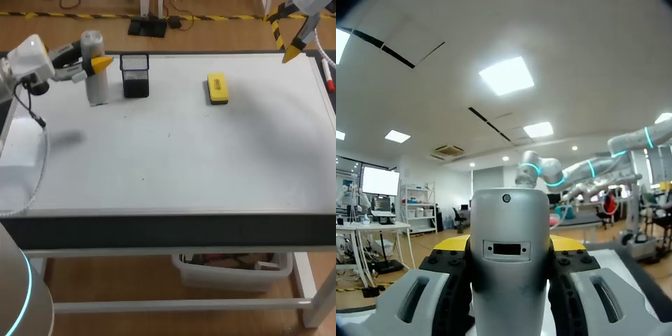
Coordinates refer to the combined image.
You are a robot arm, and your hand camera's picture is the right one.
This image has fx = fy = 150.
Distance of the probe at x=509, y=260 from the lens in metres? Number only.
0.07
Camera distance of point x=429, y=85 in metres? Number only.
1.77
Guess how far point x=426, y=236 is from the lens. (in metres) Number only.
3.63
how far is point x=426, y=236 from the probe at x=509, y=260 in real life
(in metres) Number only.
4.67
Checking: how far is point x=451, y=174 from my camera right now in metres? Number only.
5.90
point x=490, y=78 vs point x=456, y=131, which is further away
point x=456, y=131
Work out whether point x=588, y=102 or point x=543, y=125 is the more distant one.
point x=543, y=125
